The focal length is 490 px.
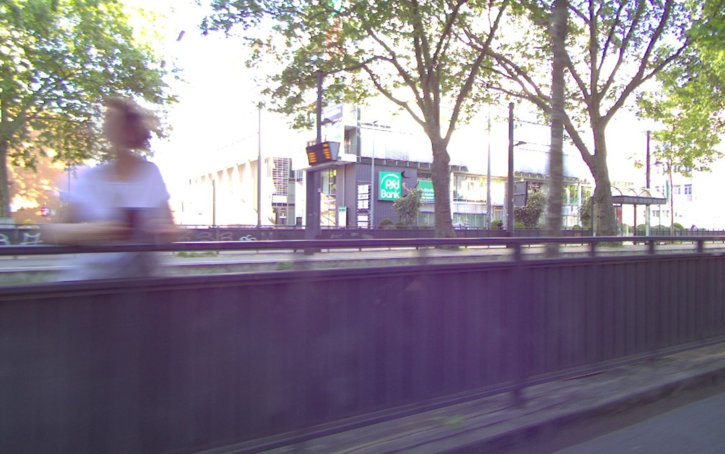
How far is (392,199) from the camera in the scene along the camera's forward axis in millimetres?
39434

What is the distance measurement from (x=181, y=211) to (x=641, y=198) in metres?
29.8

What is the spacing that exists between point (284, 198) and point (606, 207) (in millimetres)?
48108

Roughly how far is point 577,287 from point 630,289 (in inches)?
23.3

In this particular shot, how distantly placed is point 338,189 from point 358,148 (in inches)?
179

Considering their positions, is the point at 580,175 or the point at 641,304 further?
the point at 580,175

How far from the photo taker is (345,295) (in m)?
8.97

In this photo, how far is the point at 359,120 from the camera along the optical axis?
147ft

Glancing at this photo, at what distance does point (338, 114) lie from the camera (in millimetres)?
43892

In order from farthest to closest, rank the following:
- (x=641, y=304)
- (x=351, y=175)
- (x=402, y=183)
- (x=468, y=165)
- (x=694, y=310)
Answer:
(x=468, y=165)
(x=351, y=175)
(x=402, y=183)
(x=694, y=310)
(x=641, y=304)

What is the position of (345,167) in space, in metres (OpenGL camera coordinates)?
(-1.60, 5.43, -46.02)

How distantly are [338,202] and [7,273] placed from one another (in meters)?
38.1

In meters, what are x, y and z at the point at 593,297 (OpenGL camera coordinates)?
(1.54, -0.45, -3.31)

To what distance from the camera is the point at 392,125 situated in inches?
1842

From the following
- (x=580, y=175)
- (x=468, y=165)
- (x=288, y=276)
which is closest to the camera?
(x=288, y=276)

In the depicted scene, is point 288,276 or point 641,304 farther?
point 288,276

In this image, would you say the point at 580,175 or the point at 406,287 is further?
the point at 580,175

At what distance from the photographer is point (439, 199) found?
1908 centimetres

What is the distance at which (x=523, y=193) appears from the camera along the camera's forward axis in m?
42.4

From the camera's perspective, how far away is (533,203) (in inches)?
1801

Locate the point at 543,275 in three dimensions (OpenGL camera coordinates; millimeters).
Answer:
(1132, -288, -3091)

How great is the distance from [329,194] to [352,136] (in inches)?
257

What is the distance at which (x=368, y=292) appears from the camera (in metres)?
9.06
